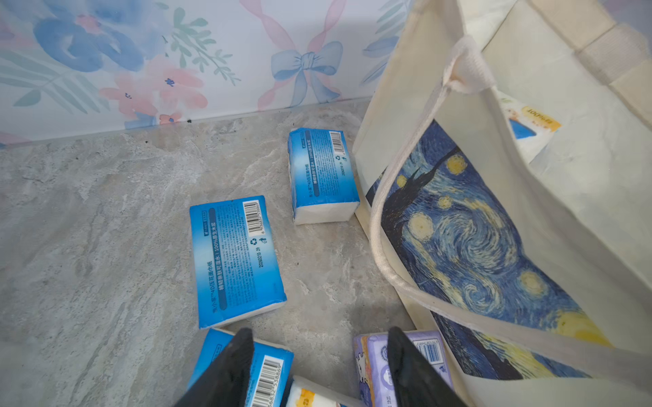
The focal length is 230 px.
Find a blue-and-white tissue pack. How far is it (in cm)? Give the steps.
Position in the image: (324, 192)
Endpoints: (319, 129), (327, 221)
Size in the image = √((327 − 319)² + (221 − 129)²) = 92 px
Physical size ≈ 13.6 cm
Distance = focal length × physical size ÷ size in the image = 230 × 13.6 ÷ 92 = 34.0 cm
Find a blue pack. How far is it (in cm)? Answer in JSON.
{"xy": [272, 358], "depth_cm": 22.4}
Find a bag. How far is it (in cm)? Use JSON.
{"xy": [485, 252], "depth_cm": 21.1}
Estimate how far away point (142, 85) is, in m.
0.36
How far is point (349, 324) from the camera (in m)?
0.31
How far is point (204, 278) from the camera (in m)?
0.24
